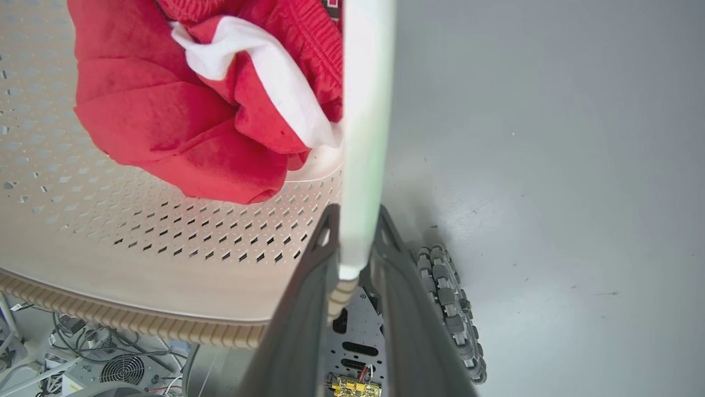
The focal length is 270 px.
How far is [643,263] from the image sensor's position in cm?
42.4

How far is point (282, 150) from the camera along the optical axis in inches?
8.01

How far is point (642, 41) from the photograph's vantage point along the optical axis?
320 mm

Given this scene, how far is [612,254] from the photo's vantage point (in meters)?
0.431

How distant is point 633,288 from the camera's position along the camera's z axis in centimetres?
44.5

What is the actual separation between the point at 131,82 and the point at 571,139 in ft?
1.629

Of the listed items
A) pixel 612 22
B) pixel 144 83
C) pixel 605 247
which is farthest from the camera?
pixel 605 247

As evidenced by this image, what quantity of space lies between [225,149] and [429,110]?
0.312 meters

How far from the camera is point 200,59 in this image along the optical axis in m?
0.168

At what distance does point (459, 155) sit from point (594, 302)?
14.82 inches

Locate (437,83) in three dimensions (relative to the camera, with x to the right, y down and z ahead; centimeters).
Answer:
(12.4, -16.0, 38.8)

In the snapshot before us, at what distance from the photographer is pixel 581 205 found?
0.406m

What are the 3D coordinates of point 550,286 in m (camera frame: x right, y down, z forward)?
(0.355, 0.163, 0.470)

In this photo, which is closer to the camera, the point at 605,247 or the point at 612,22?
the point at 612,22

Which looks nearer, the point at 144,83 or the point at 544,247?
the point at 144,83

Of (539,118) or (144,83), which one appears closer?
(144,83)

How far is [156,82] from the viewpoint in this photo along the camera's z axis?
16.9cm

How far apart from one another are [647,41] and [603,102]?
0.086m

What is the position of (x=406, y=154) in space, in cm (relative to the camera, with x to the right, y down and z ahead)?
(8.9, -6.5, 43.2)

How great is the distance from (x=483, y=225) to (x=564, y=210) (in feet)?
0.391

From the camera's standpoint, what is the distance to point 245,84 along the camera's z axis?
17.7 cm

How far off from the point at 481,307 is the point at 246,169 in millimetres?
516

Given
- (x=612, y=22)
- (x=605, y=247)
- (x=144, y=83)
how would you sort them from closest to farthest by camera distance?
(x=144, y=83) < (x=612, y=22) < (x=605, y=247)
